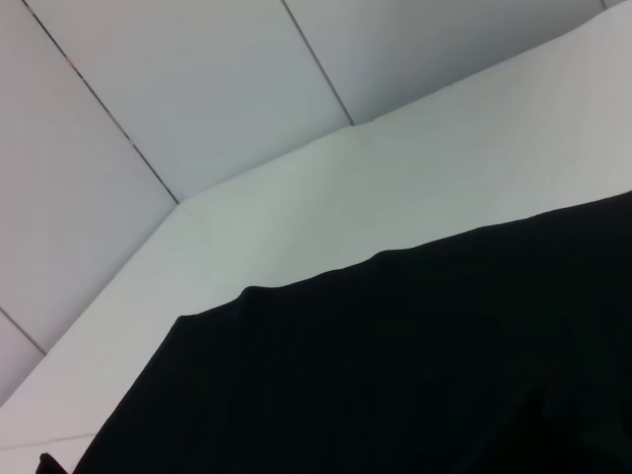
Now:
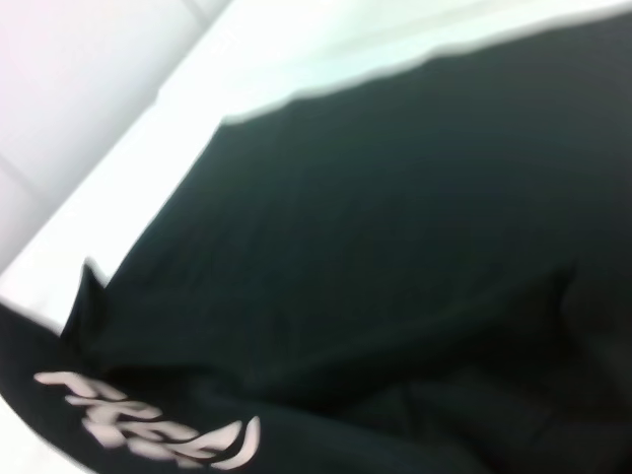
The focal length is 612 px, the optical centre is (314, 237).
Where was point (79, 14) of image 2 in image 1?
out of view
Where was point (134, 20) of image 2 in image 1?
out of view
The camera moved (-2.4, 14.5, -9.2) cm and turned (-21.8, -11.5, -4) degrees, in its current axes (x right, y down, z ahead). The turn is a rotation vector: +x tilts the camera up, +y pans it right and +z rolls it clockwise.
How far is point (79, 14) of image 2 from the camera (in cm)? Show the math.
Match in image 1: out of view, so can't triangulate
Depth ≈ 94.6 cm
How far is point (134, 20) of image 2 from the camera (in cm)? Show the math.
Match in image 1: out of view, so can't triangulate
Depth ≈ 100.3 cm
